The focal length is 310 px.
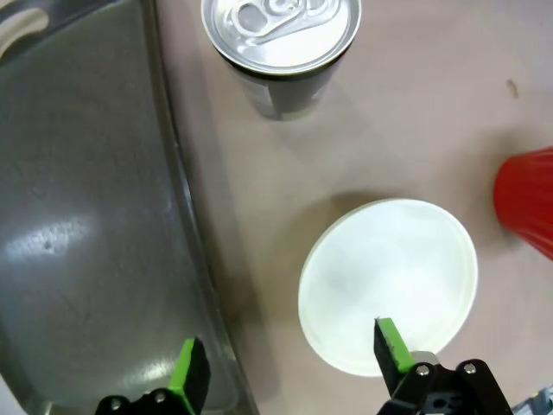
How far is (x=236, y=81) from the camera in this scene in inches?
7.20

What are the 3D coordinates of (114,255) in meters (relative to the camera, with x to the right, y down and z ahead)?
(-0.106, 0.028, 0.195)

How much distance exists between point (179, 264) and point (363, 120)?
155mm

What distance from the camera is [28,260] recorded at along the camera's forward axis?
0.188m

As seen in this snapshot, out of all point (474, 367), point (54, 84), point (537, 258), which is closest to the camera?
point (474, 367)

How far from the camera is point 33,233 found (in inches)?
7.33

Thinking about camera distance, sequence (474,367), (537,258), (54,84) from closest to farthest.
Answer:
1. (474,367)
2. (54,84)
3. (537,258)

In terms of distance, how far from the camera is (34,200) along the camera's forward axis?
18.0 cm

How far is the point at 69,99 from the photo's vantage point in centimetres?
17.1

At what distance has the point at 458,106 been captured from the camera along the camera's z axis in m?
0.201

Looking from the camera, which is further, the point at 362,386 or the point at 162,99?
the point at 362,386

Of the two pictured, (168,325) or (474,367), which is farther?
(168,325)

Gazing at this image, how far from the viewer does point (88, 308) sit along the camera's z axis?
0.657ft

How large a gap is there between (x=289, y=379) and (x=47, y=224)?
22.3 centimetres

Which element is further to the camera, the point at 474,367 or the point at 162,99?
the point at 162,99

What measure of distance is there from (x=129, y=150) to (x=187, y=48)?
7.4cm

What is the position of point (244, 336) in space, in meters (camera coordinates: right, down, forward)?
(-0.019, 0.091, 0.220)

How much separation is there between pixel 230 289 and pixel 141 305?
6.5cm

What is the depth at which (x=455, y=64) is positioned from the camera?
0.194 metres

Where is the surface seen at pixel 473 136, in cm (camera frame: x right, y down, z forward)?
(16.1, -6.2, 20.7)

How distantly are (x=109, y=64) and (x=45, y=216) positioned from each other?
0.376ft

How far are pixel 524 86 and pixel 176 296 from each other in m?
0.346

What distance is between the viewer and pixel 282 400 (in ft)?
0.778
